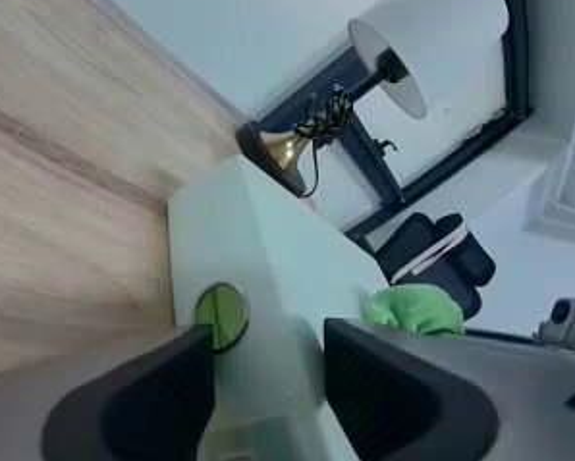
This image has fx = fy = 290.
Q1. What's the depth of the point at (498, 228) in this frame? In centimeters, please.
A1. 143.1

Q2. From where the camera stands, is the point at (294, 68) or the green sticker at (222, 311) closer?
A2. green sticker at (222, 311)

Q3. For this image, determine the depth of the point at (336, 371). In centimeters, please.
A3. 9.4

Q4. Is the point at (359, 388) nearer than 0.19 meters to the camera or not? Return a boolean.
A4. true

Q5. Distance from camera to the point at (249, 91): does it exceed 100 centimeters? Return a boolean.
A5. false

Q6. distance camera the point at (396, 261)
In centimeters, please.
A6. 123.3

